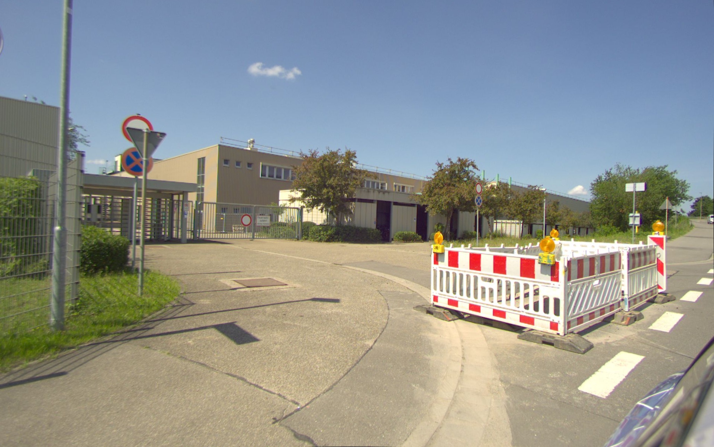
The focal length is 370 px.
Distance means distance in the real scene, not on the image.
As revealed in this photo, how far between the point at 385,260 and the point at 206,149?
112 ft

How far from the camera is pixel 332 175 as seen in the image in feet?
73.6

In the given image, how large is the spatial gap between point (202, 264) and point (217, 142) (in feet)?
103

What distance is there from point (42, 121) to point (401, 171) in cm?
4603

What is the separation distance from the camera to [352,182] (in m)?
22.5

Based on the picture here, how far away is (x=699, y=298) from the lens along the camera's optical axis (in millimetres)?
7325

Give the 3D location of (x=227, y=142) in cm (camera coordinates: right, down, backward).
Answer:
(-1349, -798, -3988)

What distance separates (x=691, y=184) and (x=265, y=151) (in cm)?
6252

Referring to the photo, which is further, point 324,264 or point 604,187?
point 604,187

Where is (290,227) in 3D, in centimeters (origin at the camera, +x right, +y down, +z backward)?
(-412, 49, -2459)

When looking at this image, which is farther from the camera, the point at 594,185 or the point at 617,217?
the point at 594,185

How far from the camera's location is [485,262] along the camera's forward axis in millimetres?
5505

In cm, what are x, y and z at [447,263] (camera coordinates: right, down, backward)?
(157, 70, -609)

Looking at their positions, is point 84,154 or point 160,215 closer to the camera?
point 84,154

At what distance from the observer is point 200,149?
4190 centimetres

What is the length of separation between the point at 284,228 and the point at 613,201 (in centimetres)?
3417

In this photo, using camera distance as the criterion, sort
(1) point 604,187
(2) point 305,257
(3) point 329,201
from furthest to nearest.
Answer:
(1) point 604,187 → (3) point 329,201 → (2) point 305,257

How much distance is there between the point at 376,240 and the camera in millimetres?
25329

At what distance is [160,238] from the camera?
64.2ft

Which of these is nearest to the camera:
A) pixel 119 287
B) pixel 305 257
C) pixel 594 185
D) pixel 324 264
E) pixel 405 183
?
pixel 119 287

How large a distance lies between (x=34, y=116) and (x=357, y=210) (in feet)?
120

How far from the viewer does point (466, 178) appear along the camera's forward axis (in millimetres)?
24522

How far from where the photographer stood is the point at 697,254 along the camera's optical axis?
52.8ft
